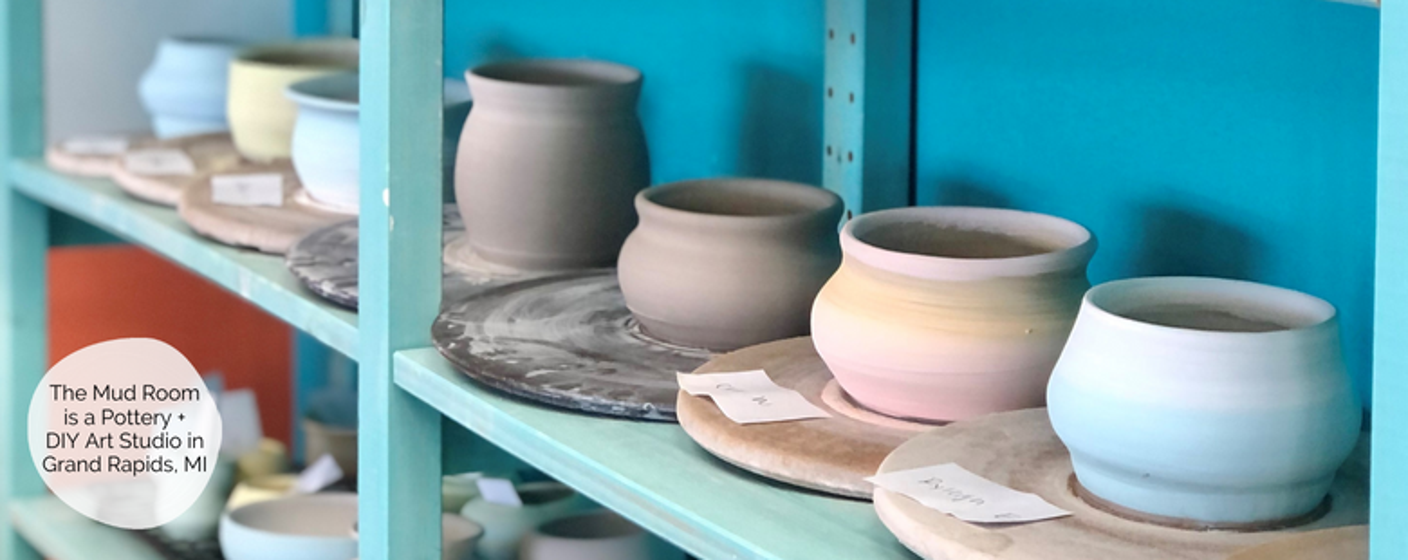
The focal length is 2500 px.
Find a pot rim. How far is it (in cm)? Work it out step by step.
Position in the image: (970, 266)
Opposite edges: (842, 241), (1096, 246)
Size in the image = sqrt((1096 - 842)**2 + (246 - 241)**2) = 254 px
Real size ~ 14.0 cm
Distance from the camera = focal length * real size / size in the image = 2500 * 14.0 / 254 = 137.8 cm
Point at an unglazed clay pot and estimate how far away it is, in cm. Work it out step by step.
Position in the image: (1206, 398)
Opposite edges: (1051, 380), (1358, 420)
Size in the image = sqrt((1358 - 1051)**2 + (420 - 380)**2) = 310 px
Real size ~ 14.9 cm
Distance from the camera = focal length * real size / size in the image = 2500 * 14.9 / 310 = 120.2 cm
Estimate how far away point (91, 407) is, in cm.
185.1
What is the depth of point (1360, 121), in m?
1.434
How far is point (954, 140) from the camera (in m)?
1.757
